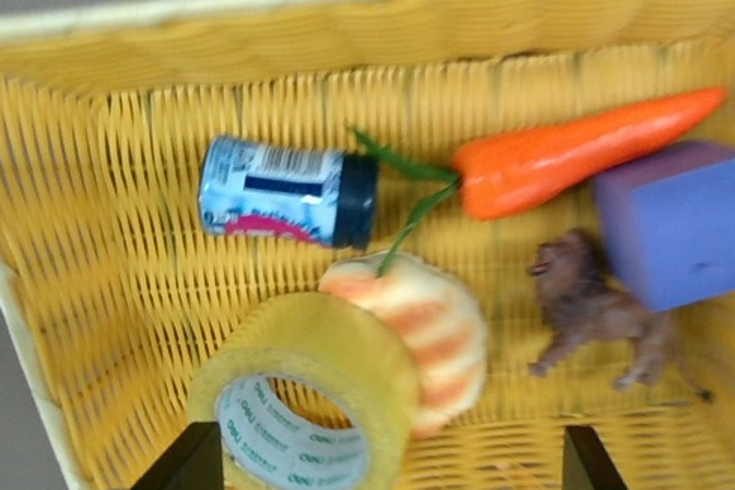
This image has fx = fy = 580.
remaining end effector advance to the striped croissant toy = 13 centimeters.
